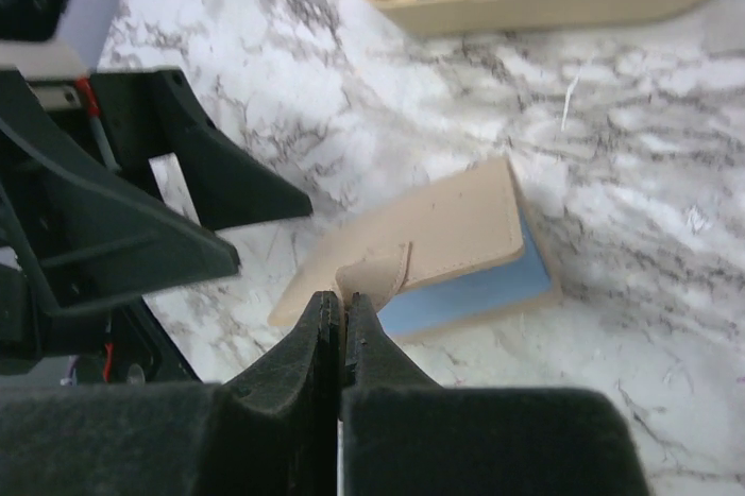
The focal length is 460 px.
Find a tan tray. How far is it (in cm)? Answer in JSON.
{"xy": [445, 15], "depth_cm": 23.9}
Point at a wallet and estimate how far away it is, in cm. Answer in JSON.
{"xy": [440, 254], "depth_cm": 16.5}
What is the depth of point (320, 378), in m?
0.08
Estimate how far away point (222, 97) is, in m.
0.39
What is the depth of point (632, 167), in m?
0.21
